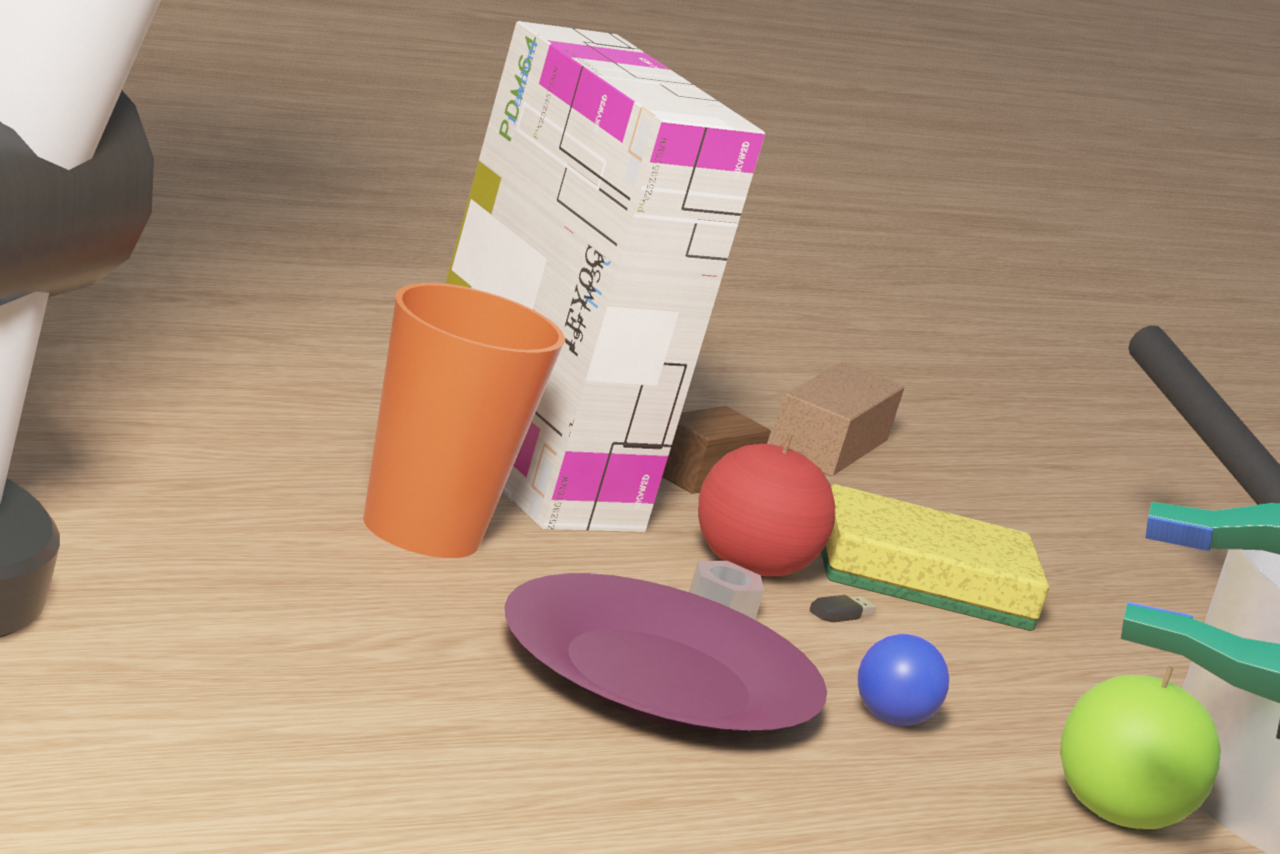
Input: How far off is the cup at pixel (453, 414) from the sponge at pixel (935, 559)? [m]
Output: About 0.29 m.
Input: Point (149, 129) is how far from the camera? [m]
Output: The camera is 2.12 m from point (149, 129).
Input: Quick one: the plate at pixel (665, 652) or point (1087, 599), which is farther out from the camera?
Output: Point (1087, 599) is deeper.
Input: Say the depth of the box at pixel (604, 257). [m]
Output: It's 1.63 m away.
Input: Say the depth of point (1213, 219). [m]
Output: Its depth is about 2.72 m.
Input: how far away is the sponge at pixel (935, 559) from the camera in this shot
[m]
Output: Around 1.70 m.
Input: Which is nearer to the camera, would you say: the cup at pixel (453, 414) or point (707, 393)?
Output: The cup at pixel (453, 414) sits closer.
Input: I'd like the distance from the camera to point (1217, 597). [m]
Output: 1.58 m from the camera.
